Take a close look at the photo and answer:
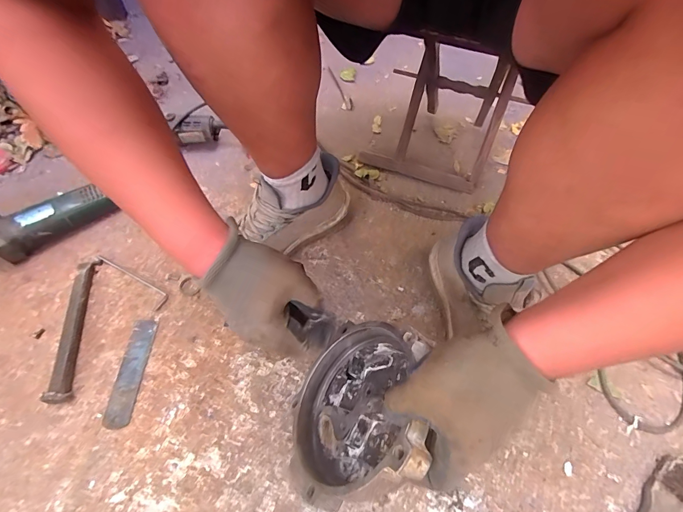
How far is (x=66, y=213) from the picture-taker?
648mm

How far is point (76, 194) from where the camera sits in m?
0.66

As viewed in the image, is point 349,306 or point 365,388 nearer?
point 365,388

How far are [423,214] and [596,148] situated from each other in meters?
0.46

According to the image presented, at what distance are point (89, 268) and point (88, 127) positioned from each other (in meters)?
0.44

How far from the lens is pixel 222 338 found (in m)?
0.56

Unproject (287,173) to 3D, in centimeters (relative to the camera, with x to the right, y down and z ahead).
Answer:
(-7.7, -11.8, 50.0)

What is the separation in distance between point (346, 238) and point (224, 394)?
1.094 feet

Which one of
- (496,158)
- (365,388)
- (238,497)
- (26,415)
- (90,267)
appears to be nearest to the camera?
(365,388)

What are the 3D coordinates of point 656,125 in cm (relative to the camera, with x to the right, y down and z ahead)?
(18.7, -7.8, 20.8)

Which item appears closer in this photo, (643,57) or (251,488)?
(643,57)

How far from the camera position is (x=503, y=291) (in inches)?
18.10

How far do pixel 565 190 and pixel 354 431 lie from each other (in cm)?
29.5

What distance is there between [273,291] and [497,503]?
0.41 metres

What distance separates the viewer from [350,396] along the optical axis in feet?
1.35

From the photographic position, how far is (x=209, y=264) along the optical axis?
316 mm

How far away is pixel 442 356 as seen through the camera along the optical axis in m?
0.27

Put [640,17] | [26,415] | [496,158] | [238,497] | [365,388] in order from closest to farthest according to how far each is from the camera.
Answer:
[640,17], [365,388], [238,497], [26,415], [496,158]

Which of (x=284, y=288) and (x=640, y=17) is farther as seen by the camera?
(x=284, y=288)

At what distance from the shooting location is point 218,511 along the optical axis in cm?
44.3

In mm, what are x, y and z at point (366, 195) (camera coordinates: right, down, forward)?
(52, -126, 724)

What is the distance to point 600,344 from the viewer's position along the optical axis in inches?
9.32

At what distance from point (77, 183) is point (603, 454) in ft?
3.48
